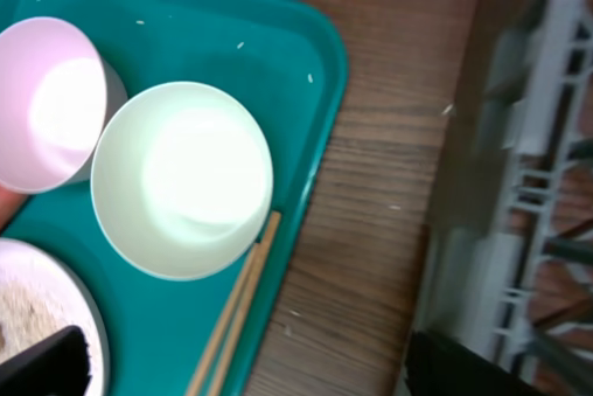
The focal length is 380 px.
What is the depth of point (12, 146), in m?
0.290
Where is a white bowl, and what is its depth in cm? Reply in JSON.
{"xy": [183, 181], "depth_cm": 27.6}
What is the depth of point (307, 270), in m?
0.258
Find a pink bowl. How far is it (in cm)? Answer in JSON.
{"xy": [35, 104], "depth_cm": 30.3}
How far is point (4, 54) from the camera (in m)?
0.273
